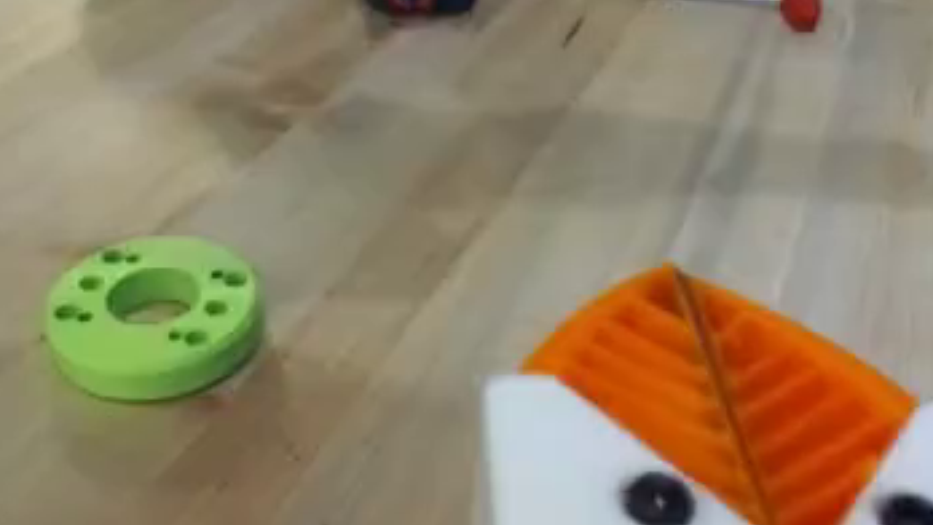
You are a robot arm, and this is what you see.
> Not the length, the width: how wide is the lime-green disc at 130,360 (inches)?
About 3.4 inches across.
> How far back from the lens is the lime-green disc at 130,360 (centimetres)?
Depth: 37.8 centimetres.
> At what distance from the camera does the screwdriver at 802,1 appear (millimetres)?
Depth: 703 millimetres.
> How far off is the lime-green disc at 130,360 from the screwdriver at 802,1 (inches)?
21.7 inches or so.
